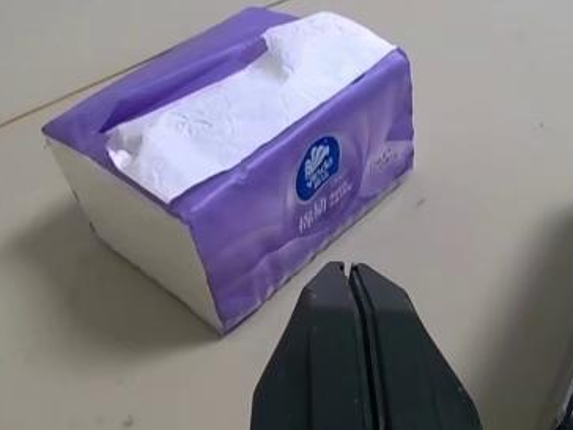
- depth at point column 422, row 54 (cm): 36.4
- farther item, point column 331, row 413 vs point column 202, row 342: point column 202, row 342
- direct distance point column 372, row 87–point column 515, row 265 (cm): 8.9
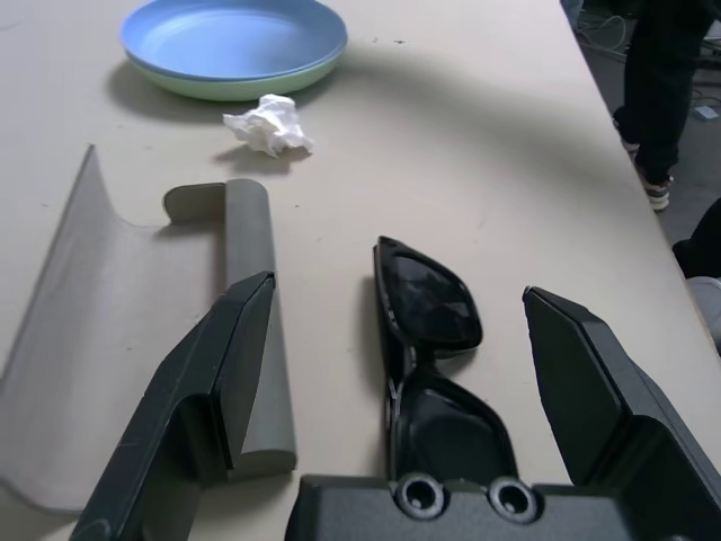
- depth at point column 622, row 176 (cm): 31.0
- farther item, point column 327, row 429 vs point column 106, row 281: point column 106, row 281
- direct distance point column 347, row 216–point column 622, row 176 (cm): 20.0
